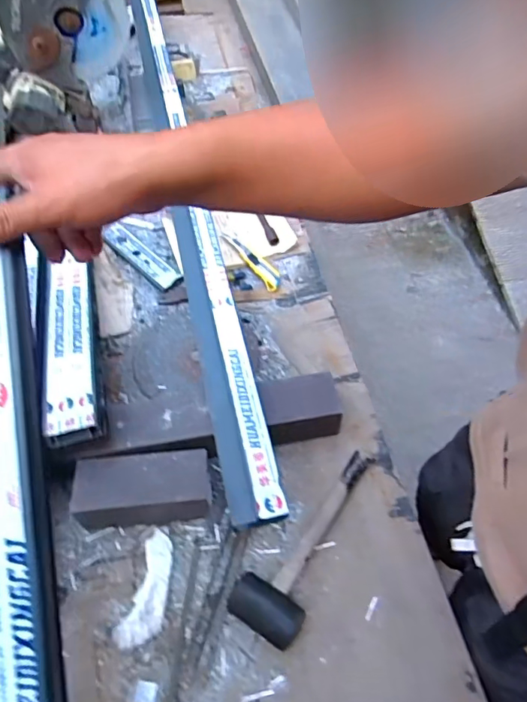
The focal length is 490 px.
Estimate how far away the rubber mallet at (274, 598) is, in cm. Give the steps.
Edges: (355, 450), (271, 645)
Real size: about 31.0 cm
Apparent size = sqrt((355 - 271)^2 + (645 - 450)^2) = 212 px
Distance = focal length * real size / apparent size = 490 * 31.0 / 212 = 71.7 cm
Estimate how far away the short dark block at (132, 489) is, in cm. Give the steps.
Edges: (70, 500), (211, 487)
Real size: about 21.9 cm
Apparent size = sqrt((211 - 70)^2 + (500 - 487)^2) = 142 px
Distance = focal length * real size / apparent size = 490 * 21.9 / 142 = 75.6 cm
